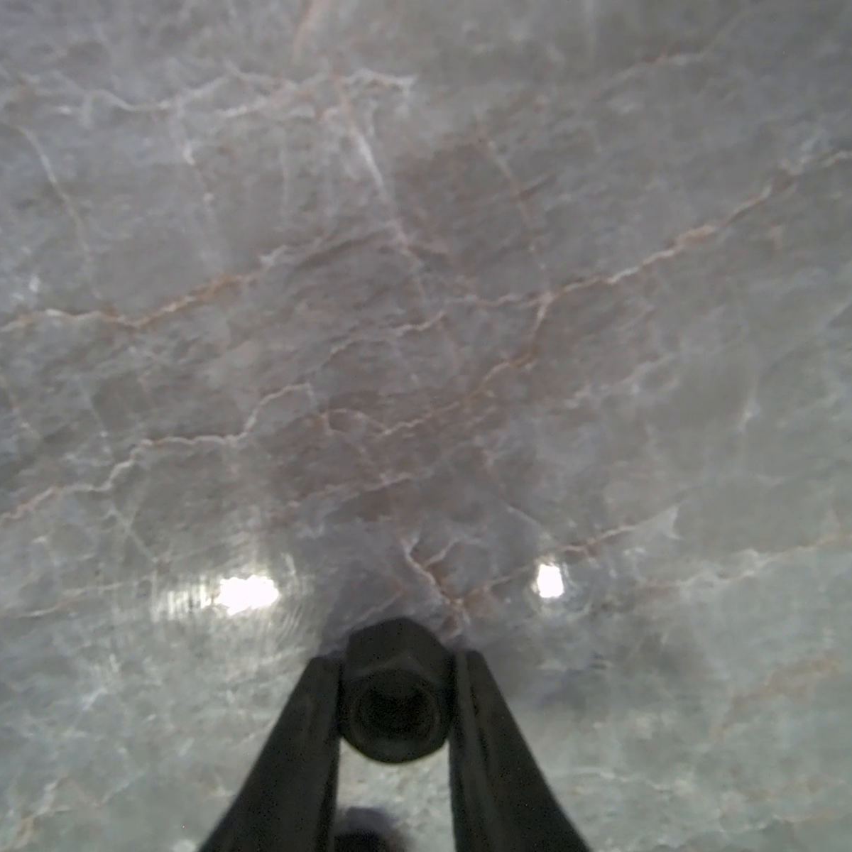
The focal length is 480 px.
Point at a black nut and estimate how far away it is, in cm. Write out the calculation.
Position in the image: (396, 667)
Edges: (342, 688), (451, 692)
Size in the image = √((451 − 342)² + (692 − 688)²) = 109 px
Real size ≈ 1.9 cm
Distance = focal length × real size / size in the image = 480 × 1.9 / 109 = 8.4 cm
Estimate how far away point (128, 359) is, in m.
0.082
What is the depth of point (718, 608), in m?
0.089
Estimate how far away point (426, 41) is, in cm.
7.0
